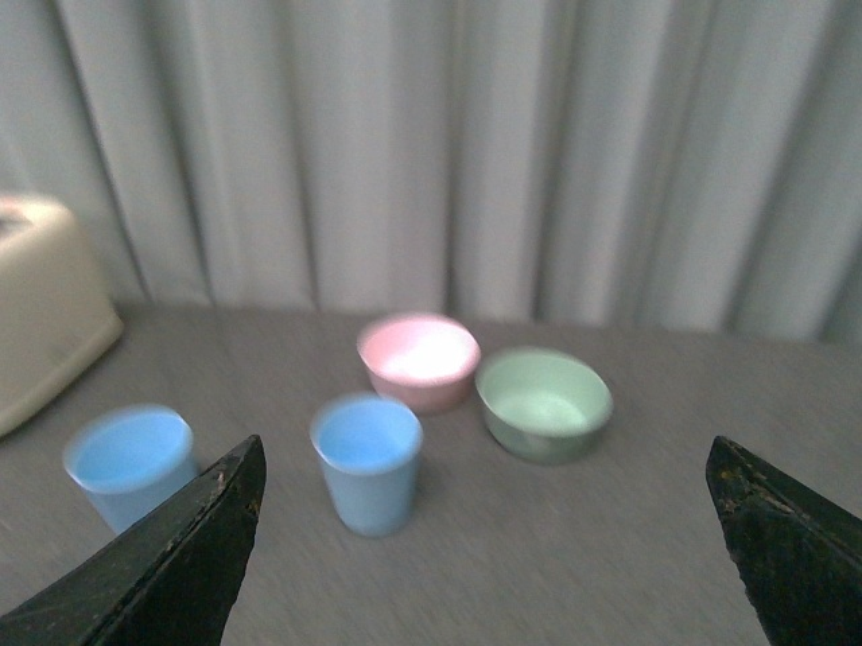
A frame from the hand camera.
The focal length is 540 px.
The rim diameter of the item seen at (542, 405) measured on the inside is 11 centimeters.
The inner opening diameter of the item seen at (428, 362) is 11 centimeters.
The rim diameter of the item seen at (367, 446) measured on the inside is 7 centimeters.
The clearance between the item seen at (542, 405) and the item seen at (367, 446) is 8 centimeters.
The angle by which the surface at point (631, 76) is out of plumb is 3 degrees.
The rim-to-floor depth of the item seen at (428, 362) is 4 centimeters.
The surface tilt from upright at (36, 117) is 5 degrees.
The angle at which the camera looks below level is 31 degrees.
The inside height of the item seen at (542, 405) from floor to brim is 4 centimeters.
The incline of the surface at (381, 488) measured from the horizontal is 83 degrees.
